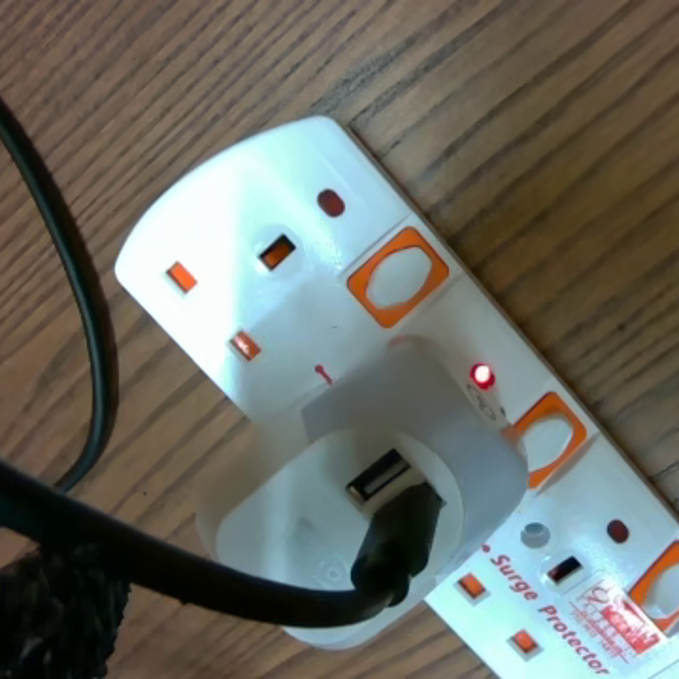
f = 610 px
The red light @ (x=487, y=380) lies to the gripper's right.
Ignoring sideways offset, the red light @ (x=487, y=380) is ahead of the fingertips along the gripper's pointing direction by 5.9 centimetres.
